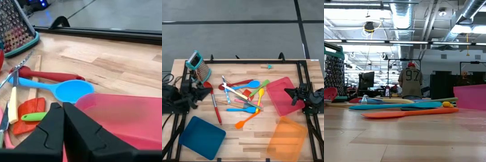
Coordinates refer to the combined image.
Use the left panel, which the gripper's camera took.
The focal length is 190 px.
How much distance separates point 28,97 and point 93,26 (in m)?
2.602

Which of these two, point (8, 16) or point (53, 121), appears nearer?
point (53, 121)

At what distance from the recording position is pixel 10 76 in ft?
1.629

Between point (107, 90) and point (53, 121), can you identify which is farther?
point (107, 90)

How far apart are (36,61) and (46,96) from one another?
18.3 cm

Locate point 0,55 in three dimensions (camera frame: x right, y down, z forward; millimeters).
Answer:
(-269, -88, 610)

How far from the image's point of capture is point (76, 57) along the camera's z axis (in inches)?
19.55

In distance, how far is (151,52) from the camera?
1.338 feet

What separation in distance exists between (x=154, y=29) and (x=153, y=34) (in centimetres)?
195.4

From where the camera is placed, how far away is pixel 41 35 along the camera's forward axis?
72.9 cm

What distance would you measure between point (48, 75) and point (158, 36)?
243mm

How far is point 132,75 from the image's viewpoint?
37.1 centimetres

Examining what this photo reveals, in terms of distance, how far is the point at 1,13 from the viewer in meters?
0.585

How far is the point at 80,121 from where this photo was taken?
0.266 feet

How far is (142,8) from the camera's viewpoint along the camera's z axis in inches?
109.61

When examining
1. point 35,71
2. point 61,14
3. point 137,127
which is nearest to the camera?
point 137,127

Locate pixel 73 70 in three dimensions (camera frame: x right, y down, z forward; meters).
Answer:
(-0.019, -0.026, 0.451)

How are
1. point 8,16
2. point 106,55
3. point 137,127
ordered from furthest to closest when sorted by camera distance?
point 8,16 > point 106,55 > point 137,127

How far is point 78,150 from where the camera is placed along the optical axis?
0.074 m

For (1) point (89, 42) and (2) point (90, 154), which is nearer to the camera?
(2) point (90, 154)

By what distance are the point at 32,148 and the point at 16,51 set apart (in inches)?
24.78

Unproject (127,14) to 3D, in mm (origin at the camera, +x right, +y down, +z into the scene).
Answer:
(621, -912, 2770)

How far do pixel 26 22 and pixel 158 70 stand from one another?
464mm
